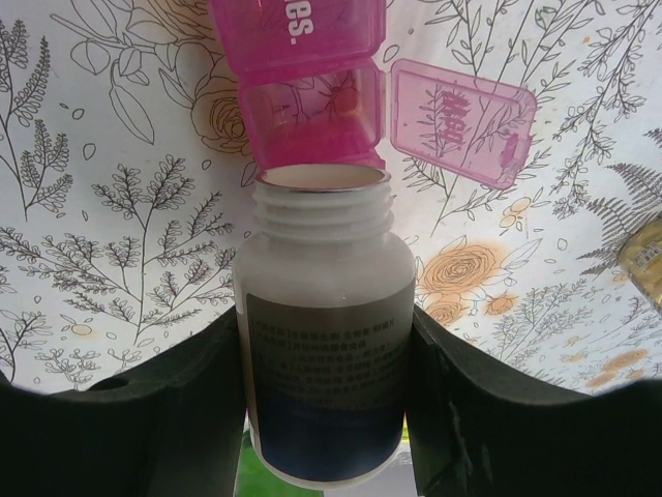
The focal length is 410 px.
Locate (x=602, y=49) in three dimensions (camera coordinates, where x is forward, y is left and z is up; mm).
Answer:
(136, -92, 69)

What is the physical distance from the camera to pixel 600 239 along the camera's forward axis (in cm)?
21.9

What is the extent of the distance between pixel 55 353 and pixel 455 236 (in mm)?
212

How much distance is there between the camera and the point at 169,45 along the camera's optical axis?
0.369 feet

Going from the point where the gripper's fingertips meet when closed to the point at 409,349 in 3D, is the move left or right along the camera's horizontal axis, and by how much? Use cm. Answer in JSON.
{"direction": "right", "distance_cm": 2.4}

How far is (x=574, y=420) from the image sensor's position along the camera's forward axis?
45 mm

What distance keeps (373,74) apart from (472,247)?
12.2 centimetres

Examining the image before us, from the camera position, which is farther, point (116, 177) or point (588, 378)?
point (588, 378)

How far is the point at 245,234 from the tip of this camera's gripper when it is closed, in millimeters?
49

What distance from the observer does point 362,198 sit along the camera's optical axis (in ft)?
0.299

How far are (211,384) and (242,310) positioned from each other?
2.1 centimetres

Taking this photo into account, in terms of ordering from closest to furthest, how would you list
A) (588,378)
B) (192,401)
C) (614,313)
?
1. (192,401)
2. (614,313)
3. (588,378)

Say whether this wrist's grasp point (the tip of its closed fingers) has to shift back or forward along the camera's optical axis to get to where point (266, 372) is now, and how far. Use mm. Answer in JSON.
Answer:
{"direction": "back", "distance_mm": 45}

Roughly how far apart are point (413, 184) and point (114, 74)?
4.38 inches

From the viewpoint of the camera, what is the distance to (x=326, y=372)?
0.098m

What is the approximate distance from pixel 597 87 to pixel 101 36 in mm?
164

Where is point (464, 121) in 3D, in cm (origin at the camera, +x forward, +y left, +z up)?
(10.1, -3.3, 3.3)

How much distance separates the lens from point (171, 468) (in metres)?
0.068

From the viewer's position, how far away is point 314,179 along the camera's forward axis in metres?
0.104

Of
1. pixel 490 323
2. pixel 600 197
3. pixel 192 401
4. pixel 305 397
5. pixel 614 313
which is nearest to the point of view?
pixel 192 401

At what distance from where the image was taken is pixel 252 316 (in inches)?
3.95

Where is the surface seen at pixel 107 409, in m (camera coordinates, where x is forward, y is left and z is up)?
(0.049, 0.027, -0.019)

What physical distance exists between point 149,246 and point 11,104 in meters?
0.067

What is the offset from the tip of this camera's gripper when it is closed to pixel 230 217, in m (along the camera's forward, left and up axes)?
(0.013, 0.039, 0.033)

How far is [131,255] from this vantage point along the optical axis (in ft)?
0.551

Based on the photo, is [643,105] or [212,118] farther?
[643,105]
